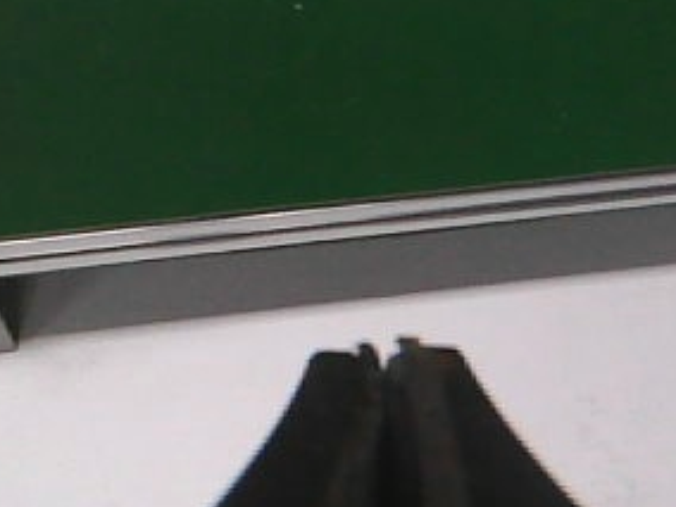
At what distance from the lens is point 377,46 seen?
36.2 centimetres

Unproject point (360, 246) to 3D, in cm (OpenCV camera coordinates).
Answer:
(0.8, -0.3, 41.0)

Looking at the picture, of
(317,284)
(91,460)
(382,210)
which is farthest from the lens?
(317,284)

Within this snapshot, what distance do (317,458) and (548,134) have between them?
26.8 cm

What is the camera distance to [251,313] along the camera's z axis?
1.304 ft

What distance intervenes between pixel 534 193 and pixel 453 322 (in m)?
0.070

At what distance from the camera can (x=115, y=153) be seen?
0.342m

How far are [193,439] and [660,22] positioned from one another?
20.0 centimetres

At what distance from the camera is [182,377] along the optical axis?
0.387 meters

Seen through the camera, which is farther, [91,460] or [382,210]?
[91,460]

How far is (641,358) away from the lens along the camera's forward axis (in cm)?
39.5

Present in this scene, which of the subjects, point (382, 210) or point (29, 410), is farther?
point (29, 410)

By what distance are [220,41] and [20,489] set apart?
0.492ft

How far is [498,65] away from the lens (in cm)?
36.0

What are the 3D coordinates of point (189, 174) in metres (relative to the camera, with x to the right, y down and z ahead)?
(-0.043, -0.023, 0.340)

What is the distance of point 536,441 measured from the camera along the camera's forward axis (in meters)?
0.380

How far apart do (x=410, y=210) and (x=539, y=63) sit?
6.5cm

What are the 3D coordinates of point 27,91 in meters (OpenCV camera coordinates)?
(-0.093, -0.048, 0.350)

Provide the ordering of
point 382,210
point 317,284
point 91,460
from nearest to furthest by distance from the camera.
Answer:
point 382,210 < point 91,460 < point 317,284

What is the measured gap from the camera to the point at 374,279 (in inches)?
15.94

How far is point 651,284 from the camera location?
40.7cm
